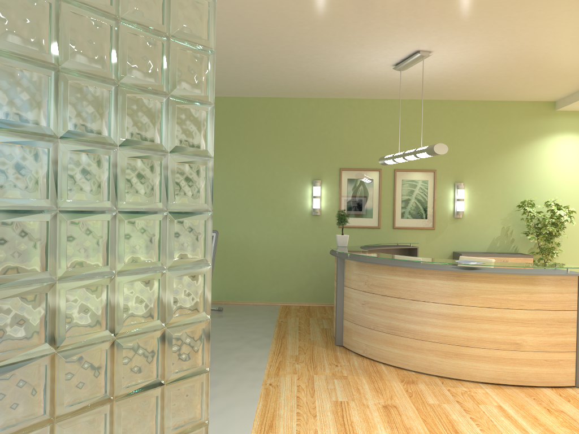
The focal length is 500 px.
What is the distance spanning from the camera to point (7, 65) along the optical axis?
50.5 inches

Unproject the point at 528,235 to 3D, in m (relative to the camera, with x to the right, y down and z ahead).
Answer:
(3.86, 0.30, 8.11)

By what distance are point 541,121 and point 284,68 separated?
15.0ft

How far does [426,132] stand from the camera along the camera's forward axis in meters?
8.37

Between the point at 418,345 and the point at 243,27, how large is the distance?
371cm

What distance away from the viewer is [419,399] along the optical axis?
14.2 ft

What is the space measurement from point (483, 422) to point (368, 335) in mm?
1732

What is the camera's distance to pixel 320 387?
457cm

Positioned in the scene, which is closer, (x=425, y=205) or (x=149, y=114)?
(x=149, y=114)

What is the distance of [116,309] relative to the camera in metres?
1.58

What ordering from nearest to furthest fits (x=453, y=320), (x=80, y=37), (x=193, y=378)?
1. (x=80, y=37)
2. (x=193, y=378)
3. (x=453, y=320)

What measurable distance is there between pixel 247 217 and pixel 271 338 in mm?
2711

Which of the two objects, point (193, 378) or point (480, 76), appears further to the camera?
point (480, 76)

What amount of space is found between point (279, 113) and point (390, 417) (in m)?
5.67

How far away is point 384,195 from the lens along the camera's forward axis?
840 centimetres

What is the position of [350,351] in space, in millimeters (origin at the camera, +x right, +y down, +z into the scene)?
(704, 1546, 5750)

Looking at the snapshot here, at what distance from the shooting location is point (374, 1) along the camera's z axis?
4.51 meters

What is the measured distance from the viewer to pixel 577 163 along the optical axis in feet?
27.3

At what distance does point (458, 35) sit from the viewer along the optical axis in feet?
17.5

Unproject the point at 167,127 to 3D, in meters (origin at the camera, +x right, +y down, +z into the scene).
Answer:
(-0.42, -0.30, 1.71)

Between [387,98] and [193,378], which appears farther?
[387,98]

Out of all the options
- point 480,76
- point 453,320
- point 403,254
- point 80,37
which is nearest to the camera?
point 80,37

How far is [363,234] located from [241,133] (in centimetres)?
266
